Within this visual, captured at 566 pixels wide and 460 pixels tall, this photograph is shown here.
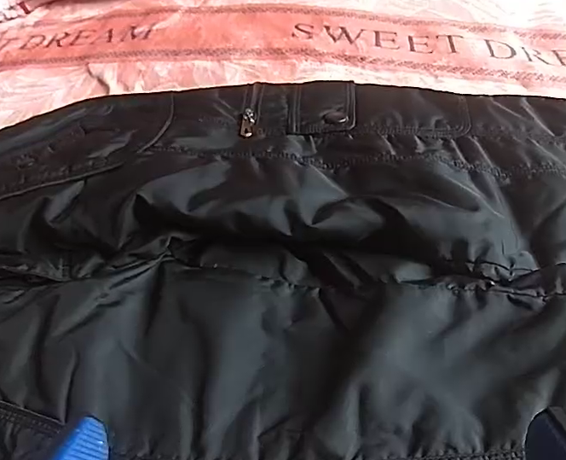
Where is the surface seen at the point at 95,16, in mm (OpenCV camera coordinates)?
(-263, -299, 655)

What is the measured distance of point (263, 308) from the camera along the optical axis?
0.307 meters

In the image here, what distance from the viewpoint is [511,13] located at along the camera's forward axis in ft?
1.892

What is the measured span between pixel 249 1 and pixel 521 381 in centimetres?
55.6

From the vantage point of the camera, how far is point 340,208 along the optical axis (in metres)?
0.319

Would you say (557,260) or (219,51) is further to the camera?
(219,51)

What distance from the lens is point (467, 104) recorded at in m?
0.417

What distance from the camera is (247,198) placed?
0.324 metres

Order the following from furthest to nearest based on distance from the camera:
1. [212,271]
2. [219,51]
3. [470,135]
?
[219,51], [470,135], [212,271]

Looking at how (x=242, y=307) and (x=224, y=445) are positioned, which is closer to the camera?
(x=224, y=445)

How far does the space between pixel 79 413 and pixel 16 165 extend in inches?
8.70

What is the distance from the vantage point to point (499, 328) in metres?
0.274

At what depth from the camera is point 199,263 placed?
332 millimetres

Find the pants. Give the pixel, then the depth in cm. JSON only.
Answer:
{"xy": [360, 331], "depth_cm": 28.5}

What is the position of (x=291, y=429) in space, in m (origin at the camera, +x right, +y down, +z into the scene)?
(0.004, 0.102, 0.255)

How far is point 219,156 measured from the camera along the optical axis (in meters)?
0.362

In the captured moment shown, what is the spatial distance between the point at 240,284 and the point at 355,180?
106mm

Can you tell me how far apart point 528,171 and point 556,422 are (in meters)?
0.305
